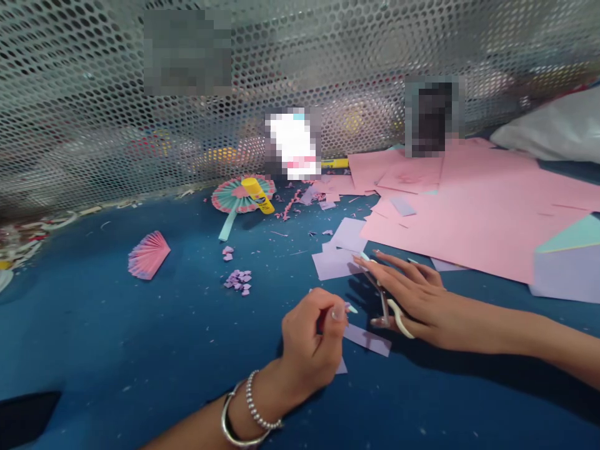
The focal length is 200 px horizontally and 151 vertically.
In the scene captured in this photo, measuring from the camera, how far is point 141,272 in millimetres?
334

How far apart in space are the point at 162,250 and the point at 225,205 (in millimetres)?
161

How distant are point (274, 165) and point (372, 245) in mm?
278

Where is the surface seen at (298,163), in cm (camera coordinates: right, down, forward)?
(-0.2, -17.4, 41.5)

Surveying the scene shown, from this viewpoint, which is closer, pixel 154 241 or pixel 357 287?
pixel 357 287

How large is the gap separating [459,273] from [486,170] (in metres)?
0.27

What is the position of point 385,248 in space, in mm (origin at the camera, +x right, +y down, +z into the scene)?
(130, 48, 295)

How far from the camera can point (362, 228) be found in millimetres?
325

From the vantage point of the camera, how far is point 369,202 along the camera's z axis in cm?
35.8

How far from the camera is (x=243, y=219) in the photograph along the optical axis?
1.270 ft

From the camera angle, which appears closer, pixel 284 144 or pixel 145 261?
pixel 145 261

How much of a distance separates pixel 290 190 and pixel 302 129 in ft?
0.56

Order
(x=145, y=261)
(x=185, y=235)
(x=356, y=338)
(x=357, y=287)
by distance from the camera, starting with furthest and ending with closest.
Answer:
(x=185, y=235) → (x=145, y=261) → (x=357, y=287) → (x=356, y=338)

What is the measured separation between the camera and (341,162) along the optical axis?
42.4 centimetres

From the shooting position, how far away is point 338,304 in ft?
0.55

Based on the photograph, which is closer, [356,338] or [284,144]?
[356,338]

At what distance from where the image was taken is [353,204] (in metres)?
0.36

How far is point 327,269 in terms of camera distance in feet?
0.95

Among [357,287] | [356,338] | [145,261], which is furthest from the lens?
[145,261]

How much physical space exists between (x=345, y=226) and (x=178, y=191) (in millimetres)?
424

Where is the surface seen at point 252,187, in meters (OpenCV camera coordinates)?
(-0.074, -0.078, 0.309)

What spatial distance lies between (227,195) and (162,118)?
1076mm

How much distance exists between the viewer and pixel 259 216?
38.5 centimetres
